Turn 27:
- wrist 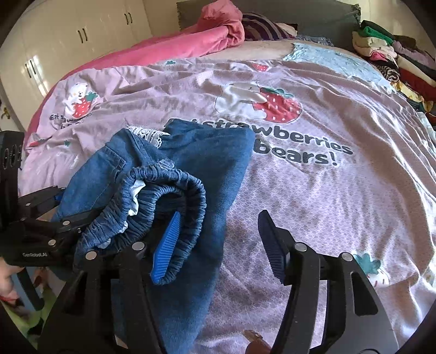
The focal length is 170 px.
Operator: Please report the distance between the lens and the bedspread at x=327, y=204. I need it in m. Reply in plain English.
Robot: Along the camera's viewing axis, the bedspread at x=327, y=204 is 0.134m out.
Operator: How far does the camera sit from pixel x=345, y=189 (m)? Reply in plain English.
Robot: From the lens, pixel x=345, y=189 is about 0.141m away.
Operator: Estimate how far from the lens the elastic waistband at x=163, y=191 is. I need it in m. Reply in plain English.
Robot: Relative to the camera, the elastic waistband at x=163, y=191 sits at a depth of 0.113m.
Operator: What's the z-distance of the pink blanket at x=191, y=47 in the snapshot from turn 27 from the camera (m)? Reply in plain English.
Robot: Judging by eye, the pink blanket at x=191, y=47 in the snapshot from turn 27 is 0.598m from the camera.
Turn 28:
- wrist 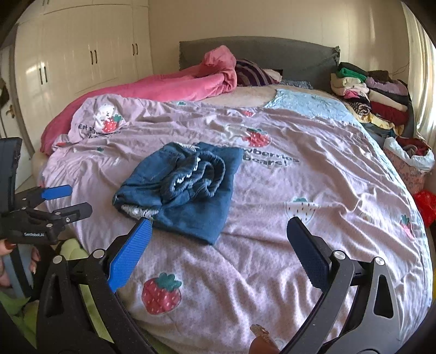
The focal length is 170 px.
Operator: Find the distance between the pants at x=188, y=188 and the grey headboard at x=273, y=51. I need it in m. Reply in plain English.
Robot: The distance from the pants at x=188, y=188 to the grey headboard at x=273, y=51 is 2.089m.
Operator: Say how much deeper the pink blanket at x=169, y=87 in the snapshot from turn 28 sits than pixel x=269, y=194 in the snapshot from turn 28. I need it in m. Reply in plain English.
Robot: The depth of the pink blanket at x=169, y=87 in the snapshot from turn 28 exceeds that of pixel x=269, y=194 in the snapshot from turn 28 by 0.533m.
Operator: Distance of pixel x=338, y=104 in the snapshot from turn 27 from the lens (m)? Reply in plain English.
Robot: The range from the camera to pixel x=338, y=104 in the snapshot from turn 27 is 0.220m.
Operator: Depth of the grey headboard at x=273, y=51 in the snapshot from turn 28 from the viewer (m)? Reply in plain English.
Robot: The estimated depth of the grey headboard at x=273, y=51 in the snapshot from turn 28 from the camera is 1.541m.
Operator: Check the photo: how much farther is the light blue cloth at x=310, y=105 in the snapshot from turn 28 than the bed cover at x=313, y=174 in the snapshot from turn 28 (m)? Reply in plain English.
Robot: Relative to the bed cover at x=313, y=174 in the snapshot from turn 28, the light blue cloth at x=310, y=105 in the snapshot from turn 28 is further back by 0.539m.
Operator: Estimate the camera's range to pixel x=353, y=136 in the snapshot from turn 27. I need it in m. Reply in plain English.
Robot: Pixel x=353, y=136 in the snapshot from turn 27 is at a depth of 0.185m.
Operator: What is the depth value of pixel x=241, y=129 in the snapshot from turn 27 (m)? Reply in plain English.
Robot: From the lens, pixel x=241, y=129 in the snapshot from turn 27 is about 0.171m away.
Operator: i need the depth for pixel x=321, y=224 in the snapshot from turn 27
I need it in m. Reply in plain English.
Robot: Seen from the camera, pixel x=321, y=224 in the snapshot from turn 27 lies at a depth of 0.123m.
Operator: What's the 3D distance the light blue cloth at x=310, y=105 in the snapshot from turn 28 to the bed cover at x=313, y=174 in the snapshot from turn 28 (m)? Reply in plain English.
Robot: The distance of the light blue cloth at x=310, y=105 in the snapshot from turn 28 from the bed cover at x=313, y=174 in the snapshot from turn 28 is about 0.782m.
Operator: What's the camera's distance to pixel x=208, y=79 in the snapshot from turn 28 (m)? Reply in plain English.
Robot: In camera coordinates, pixel x=208, y=79 in the snapshot from turn 28 has a depth of 0.995m.
